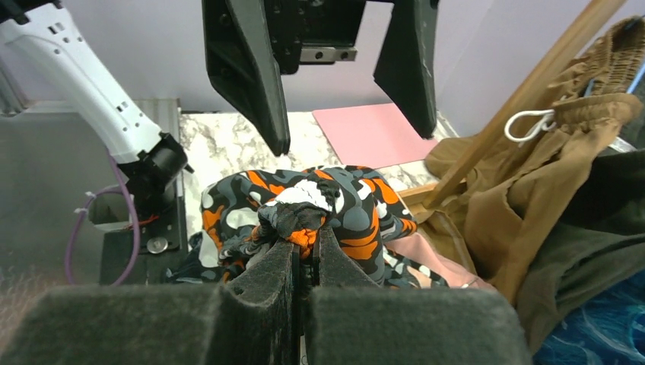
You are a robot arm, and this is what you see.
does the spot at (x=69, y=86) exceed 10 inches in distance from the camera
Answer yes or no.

yes

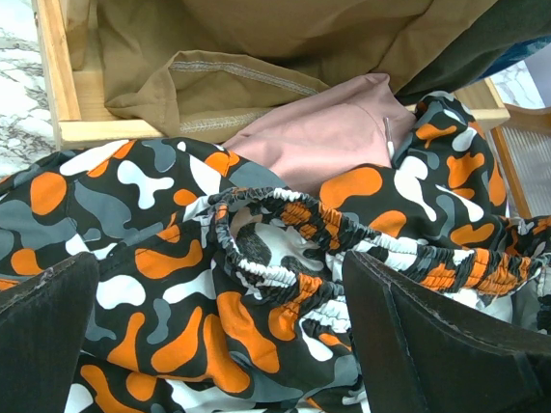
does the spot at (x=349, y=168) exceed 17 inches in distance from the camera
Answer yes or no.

no

